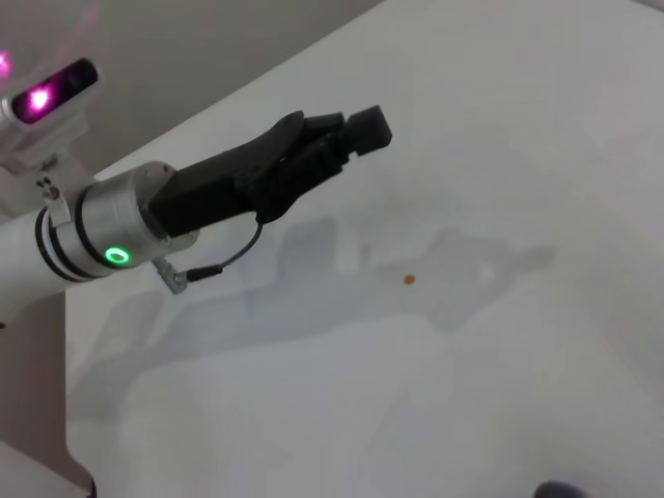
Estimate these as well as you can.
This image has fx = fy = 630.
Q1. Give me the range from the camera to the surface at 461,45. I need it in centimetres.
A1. 67.9 cm.

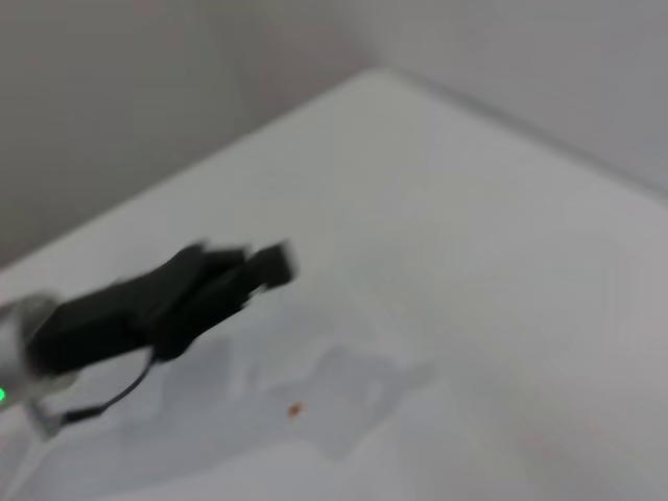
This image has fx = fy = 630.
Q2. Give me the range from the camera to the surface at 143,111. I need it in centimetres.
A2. 112.8 cm.

